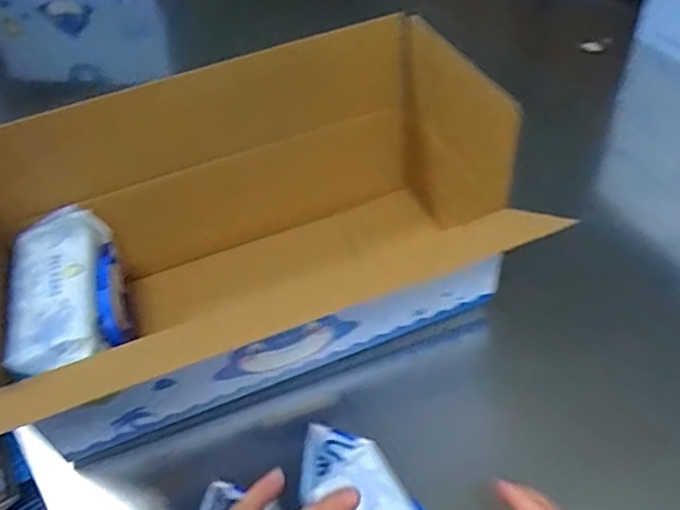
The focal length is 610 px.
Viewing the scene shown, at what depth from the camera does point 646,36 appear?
91.7 cm

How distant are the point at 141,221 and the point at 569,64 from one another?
1.007 meters

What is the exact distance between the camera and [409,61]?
0.580 metres

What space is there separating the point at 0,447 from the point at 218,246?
36.4cm

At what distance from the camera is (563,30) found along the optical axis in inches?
50.39

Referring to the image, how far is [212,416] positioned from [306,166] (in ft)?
0.870

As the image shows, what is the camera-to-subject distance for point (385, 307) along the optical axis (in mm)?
536

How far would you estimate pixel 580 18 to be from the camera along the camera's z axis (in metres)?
1.221

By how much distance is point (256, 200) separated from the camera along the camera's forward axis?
2.084 feet

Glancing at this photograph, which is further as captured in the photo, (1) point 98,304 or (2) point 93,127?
(2) point 93,127

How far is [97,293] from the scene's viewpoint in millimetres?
497

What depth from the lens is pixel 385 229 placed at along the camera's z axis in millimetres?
675

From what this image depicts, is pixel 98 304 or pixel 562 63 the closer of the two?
pixel 98 304

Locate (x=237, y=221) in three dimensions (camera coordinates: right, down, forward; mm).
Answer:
(-109, -36, 644)

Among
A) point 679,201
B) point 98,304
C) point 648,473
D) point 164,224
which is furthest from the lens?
point 679,201

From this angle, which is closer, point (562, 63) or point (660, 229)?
point (660, 229)

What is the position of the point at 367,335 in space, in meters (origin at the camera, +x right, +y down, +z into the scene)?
(0.024, 0.072, 0.542)

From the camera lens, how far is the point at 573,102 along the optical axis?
1.266 m

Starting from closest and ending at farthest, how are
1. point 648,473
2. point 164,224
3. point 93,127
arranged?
point 93,127
point 164,224
point 648,473

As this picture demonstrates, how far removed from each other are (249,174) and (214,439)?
0.256m

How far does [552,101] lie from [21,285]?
3.681ft

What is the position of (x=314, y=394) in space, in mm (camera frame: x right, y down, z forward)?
(-25, 132, 574)

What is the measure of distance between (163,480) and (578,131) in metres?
1.064
